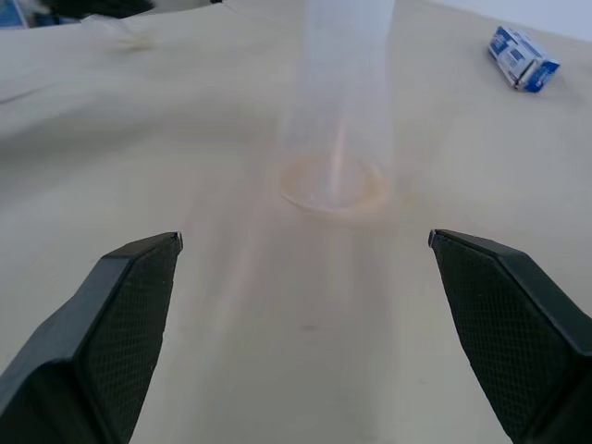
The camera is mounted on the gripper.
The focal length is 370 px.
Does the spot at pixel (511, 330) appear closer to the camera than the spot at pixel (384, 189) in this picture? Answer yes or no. Yes
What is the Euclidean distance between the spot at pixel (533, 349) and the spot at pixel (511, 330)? 0.5 cm
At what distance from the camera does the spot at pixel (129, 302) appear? 6.8 cm
